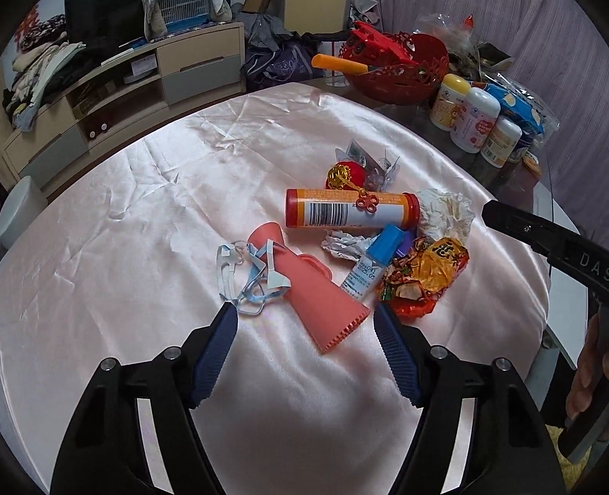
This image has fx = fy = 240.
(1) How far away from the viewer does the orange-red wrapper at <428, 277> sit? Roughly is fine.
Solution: 128 mm.
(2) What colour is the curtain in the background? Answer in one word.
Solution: Purple
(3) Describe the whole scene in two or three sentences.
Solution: A shiny pale pink cloth covers a surface with a small pile of items in the middle, including tubes, a little bottle, wrappers and a tangle of straps. Behind it are a red basket, several plastic containers and a low cabinet with drawers. Dark gripper fingers reach in from the bottom of the view.
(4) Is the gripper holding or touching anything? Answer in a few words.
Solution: No, it isn't holding anything.
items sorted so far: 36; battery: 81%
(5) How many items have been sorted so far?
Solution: So far, 36 items have been sorted.
